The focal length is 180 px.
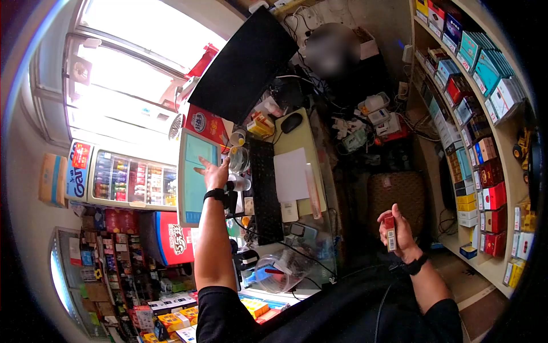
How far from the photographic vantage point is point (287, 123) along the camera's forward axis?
31.19 inches

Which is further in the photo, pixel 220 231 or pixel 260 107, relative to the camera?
pixel 260 107

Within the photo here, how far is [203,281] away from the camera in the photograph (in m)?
0.295

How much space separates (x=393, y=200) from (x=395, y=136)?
0.456 meters

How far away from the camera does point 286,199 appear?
734 mm

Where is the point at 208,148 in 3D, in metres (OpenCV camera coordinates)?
(-0.285, -0.100, 0.729)

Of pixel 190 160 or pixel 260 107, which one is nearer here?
pixel 190 160

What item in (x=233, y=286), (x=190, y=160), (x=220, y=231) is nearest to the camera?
(x=233, y=286)

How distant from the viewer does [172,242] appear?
5.850 ft

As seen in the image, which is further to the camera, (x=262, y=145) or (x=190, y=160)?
(x=262, y=145)

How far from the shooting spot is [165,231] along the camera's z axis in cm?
178.7

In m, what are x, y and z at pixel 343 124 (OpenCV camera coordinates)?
(0.481, -0.320, 1.127)

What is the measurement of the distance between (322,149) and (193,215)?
2.354 feet

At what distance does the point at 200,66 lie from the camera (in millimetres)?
766

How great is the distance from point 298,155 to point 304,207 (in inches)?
8.73

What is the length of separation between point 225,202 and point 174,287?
3.006 metres

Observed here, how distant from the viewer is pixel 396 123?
945 millimetres

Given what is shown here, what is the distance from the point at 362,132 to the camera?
3.427 ft

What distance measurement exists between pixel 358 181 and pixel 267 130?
38.13 inches

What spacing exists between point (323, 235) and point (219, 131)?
0.715 metres

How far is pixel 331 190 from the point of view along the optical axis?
86.5 cm

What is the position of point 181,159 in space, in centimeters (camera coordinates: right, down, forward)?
(-33.8, -4.4, 58.0)

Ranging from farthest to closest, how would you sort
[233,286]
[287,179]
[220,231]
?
[287,179], [220,231], [233,286]
